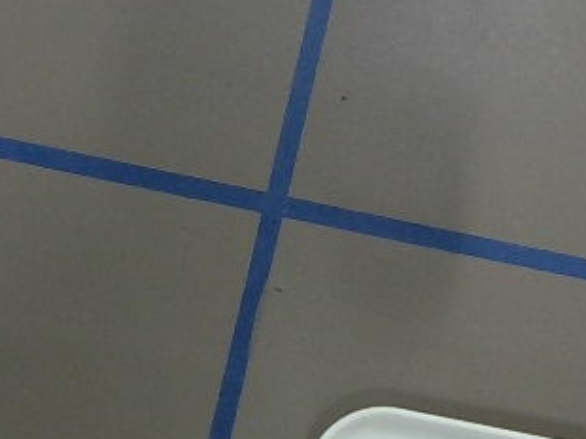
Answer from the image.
- What's the depth of the spot at pixel column 125, row 8 in this frame? (Unit: mm) Roughly is fine.
- 422 mm.
- Depth of the spot at pixel column 250, row 36 from the viewer? (Unit: mm) Roughly is fine.
- 420 mm.
- Quick one: depth of the spot at pixel column 286, row 78? (Unit: mm) Roughly is fine.
- 418 mm.
- What distance is the spot at pixel column 70, row 231 from the camera at? (Unit: mm) Roughly is fine.
- 411 mm.
- How long would a straight line from the spot at pixel column 19, row 103 to the spot at pixel column 267, row 237 be? (Unit: mm) Roughly is fine.
- 131 mm.
- Can you measure the spot at pixel column 70, row 231 to the spot at pixel column 125, row 8? (Unit: mm) Roughly is fine.
- 109 mm.
- How far does the spot at pixel column 201, row 256 lie from the point of view of this shot? (Unit: mm) Roughly is fine.
- 409 mm.
- From the spot at pixel column 250, row 36, how far is the spot at pixel column 286, row 78? (Unit: mm) Roughly is fine.
- 26 mm.
